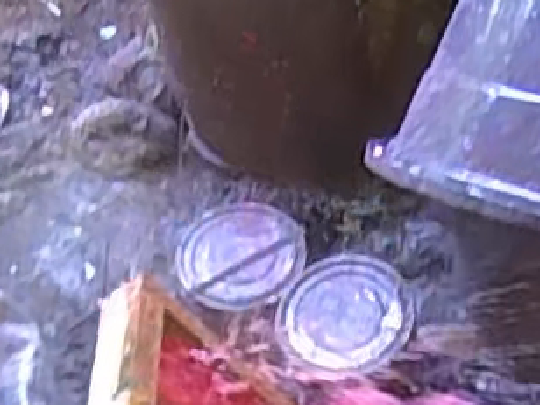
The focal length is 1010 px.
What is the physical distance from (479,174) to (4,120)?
1.17 m

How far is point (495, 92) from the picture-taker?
1.01 meters

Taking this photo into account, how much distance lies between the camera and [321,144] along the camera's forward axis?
1661 mm

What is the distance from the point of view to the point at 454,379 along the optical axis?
1254mm

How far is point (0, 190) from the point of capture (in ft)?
5.78

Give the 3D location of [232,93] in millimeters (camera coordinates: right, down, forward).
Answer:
(-59, -172, 1580)

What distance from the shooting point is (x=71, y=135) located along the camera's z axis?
1.86m

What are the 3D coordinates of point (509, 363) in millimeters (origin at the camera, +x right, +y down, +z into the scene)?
(286, 190, 1223)

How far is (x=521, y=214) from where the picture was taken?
935 millimetres

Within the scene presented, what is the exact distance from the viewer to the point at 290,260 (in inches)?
53.99

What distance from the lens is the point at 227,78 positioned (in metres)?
1.56

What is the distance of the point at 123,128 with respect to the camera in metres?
1.81

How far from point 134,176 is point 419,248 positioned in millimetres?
527

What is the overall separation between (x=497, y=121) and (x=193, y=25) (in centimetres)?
62.3

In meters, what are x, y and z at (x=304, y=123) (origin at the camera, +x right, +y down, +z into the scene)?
(0.056, -0.129, 1.635)
